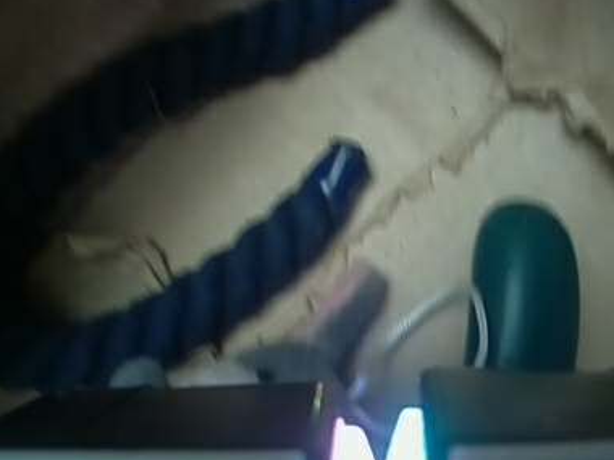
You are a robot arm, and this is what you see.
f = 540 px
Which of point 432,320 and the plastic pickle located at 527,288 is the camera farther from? Point 432,320 is further away.
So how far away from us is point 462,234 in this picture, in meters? Its depth is about 0.133 meters.
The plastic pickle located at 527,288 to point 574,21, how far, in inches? That's roughly 2.8 inches.
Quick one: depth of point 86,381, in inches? 4.9 inches, roughly.
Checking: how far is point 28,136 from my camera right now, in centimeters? Approximately 13.3 centimeters.
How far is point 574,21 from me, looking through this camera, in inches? Roughly 5.1 inches.
